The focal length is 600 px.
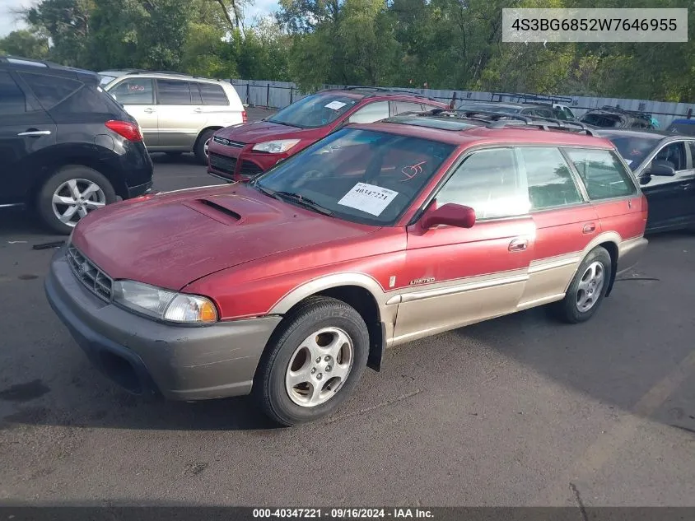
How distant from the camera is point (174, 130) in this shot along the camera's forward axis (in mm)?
10873

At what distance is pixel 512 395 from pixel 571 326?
155cm

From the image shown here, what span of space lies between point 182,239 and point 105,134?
3674mm

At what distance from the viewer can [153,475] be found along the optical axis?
2.86 m

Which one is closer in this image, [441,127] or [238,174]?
[441,127]

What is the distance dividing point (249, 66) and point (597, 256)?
4319 cm

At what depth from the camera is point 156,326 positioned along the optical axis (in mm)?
2814

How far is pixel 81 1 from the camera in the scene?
59.3m

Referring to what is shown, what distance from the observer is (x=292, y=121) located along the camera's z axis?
9203mm

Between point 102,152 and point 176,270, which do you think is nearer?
point 176,270

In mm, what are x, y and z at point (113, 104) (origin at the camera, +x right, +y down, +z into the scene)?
(-2577, -1712, 6557)

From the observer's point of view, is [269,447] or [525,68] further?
[525,68]

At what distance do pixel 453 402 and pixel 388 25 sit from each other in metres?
33.4

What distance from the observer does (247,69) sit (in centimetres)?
4481

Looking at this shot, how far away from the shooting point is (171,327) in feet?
9.20

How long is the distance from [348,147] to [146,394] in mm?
2283

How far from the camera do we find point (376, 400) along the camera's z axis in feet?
12.2

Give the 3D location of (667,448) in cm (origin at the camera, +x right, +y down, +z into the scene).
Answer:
(187, 109, 348)

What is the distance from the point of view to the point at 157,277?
2888mm

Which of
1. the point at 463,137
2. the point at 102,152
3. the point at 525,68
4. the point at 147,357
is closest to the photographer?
the point at 147,357

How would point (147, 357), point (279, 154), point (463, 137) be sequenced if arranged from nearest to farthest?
point (147, 357)
point (463, 137)
point (279, 154)

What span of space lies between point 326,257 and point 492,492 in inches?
57.2

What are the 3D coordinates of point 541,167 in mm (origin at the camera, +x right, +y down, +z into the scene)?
(1470, -705, 4521)
